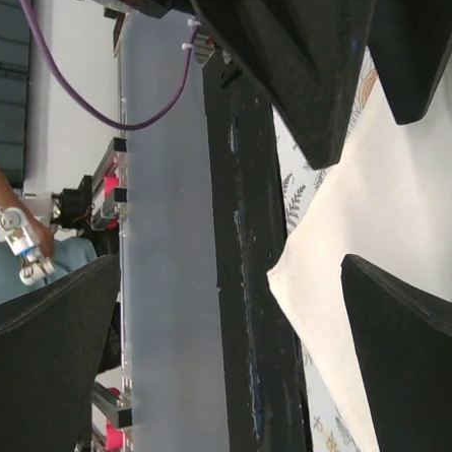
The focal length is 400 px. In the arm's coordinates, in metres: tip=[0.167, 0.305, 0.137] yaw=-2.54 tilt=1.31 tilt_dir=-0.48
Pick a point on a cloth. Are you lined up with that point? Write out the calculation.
Cloth: pixel (443, 198)
Going straight down, the gripper lands at: (425, 266)
Gap right in the image ~ 0.014 m
Gap up in the image ~ 0.034 m
Image right, in the arm's axes = (cos(yaw), sin(yaw)) = (cos(-2.54), sin(-2.54)) = (-0.824, -0.566)
Image up, in the arm's axes = (-sin(yaw), cos(yaw)) = (0.566, -0.824)
Move = gap right * image right + gap up * image up = 0.014 * (-0.824, -0.566) + 0.034 * (0.566, -0.824) = (0.008, -0.036) m
Goal = tip + move = (0.167, 0.305) + (0.008, -0.036) = (0.175, 0.269) m
Distance to move = sqrt(0.008**2 + (-0.036)**2) = 0.037 m
Lined up (within 0.02 m)? 0.037 >= 0.02, so no
